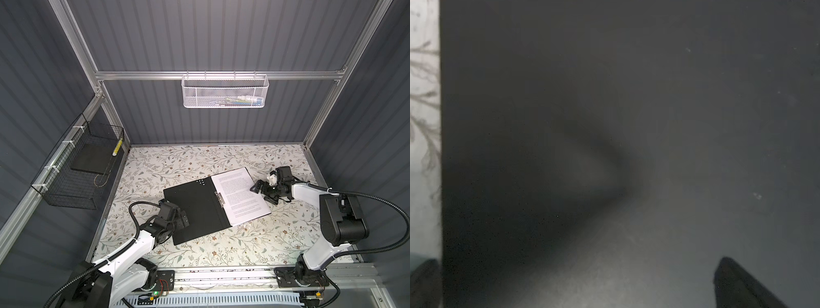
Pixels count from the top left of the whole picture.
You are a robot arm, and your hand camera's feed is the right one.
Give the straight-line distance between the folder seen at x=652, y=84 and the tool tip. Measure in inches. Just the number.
3.0
